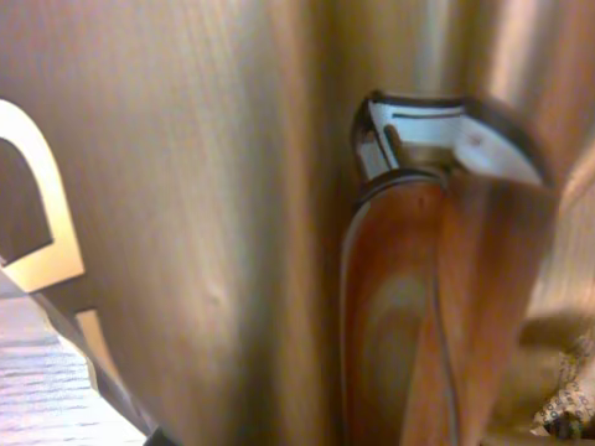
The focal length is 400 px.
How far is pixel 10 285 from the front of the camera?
0.145 meters

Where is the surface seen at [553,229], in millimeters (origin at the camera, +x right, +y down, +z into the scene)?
(81, 2, 123)

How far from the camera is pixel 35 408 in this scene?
158mm

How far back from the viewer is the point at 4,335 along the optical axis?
150 millimetres

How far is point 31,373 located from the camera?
0.154 metres

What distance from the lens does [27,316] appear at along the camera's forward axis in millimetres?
147

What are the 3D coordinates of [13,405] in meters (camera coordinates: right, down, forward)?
(-0.108, 0.070, 0.158)

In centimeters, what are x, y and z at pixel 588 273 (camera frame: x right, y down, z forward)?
(9.5, 1.6, 12.6)

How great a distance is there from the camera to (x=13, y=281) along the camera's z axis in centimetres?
14.4

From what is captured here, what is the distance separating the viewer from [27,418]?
0.522ft

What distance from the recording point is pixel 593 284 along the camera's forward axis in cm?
12.7

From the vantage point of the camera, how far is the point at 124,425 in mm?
157
